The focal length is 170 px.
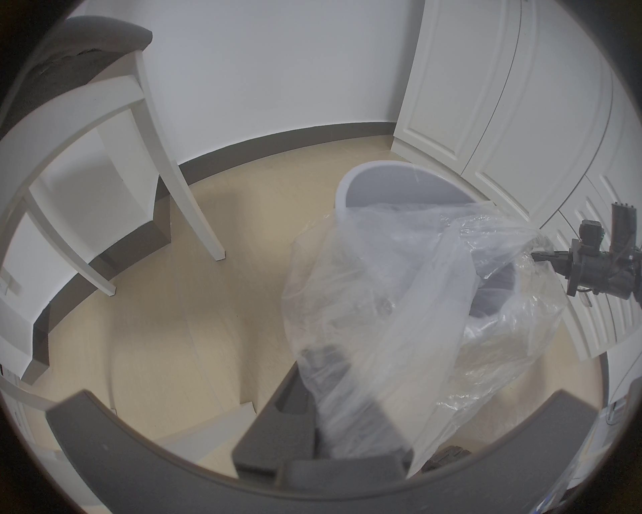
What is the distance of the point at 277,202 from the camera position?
20.17 inches

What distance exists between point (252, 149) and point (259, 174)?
141mm

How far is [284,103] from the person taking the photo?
541 millimetres

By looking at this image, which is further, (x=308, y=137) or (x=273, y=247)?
(x=308, y=137)

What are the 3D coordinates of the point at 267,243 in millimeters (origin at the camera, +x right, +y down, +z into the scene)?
(-134, -33, 424)

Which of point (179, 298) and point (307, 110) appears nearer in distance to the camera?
point (179, 298)

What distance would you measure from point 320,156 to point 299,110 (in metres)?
0.23

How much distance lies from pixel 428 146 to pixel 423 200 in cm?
65.9

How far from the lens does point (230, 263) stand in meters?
0.39

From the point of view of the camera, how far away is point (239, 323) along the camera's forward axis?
1.026ft

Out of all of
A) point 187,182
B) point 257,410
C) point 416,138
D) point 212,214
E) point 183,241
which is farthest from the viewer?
point 416,138

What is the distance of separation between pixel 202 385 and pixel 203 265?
0.27 metres

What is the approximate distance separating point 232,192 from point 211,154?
204mm

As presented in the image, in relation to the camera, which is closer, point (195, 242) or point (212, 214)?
point (195, 242)

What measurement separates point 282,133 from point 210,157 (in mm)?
318

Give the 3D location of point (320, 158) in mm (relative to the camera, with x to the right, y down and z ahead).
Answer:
(0, -432, 695)

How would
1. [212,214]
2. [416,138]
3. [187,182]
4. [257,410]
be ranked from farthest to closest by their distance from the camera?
[416,138], [187,182], [212,214], [257,410]

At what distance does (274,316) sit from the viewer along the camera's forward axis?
12.90 inches

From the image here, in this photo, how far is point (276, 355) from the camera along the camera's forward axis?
0.29 meters

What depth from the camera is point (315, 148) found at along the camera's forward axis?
0.76 m

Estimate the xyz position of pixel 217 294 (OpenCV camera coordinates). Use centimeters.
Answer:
(-22.5, 8.3, 34.0)

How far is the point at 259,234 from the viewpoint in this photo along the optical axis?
0.44m

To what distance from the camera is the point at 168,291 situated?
328mm
